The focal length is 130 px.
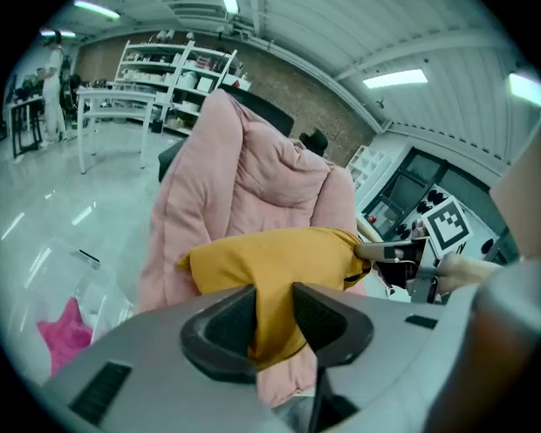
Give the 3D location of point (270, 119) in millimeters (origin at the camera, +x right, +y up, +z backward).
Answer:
(1, 555, -651)

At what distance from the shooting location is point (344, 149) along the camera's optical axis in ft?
9.770

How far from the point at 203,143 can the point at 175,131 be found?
3499 mm

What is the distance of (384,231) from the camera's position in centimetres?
225.2

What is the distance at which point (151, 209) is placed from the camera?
84.4 centimetres

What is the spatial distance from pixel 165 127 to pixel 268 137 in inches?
132.89

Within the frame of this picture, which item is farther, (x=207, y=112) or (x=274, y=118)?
(x=274, y=118)

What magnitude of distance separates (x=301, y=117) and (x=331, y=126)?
30.02 inches

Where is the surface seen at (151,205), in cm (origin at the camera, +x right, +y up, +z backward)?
(-97.2, 9.0, -86.4)

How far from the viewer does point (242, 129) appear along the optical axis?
0.314 metres

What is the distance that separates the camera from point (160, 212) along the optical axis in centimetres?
17.7

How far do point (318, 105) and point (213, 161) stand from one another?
346.5 centimetres

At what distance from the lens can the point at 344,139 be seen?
2.817 metres

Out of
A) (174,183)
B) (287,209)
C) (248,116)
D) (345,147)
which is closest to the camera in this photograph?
(174,183)

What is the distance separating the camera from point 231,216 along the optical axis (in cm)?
36.6

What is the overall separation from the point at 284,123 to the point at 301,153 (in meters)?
0.434

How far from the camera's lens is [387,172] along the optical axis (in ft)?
7.074

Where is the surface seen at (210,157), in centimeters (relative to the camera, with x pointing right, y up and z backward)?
(-11.8, 11.6, -23.5)

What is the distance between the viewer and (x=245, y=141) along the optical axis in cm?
34.0

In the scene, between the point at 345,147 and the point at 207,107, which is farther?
the point at 345,147

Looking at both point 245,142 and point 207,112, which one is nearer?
point 207,112

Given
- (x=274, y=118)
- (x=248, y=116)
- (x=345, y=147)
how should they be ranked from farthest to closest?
(x=345, y=147) > (x=274, y=118) > (x=248, y=116)

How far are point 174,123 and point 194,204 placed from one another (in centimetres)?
311.2
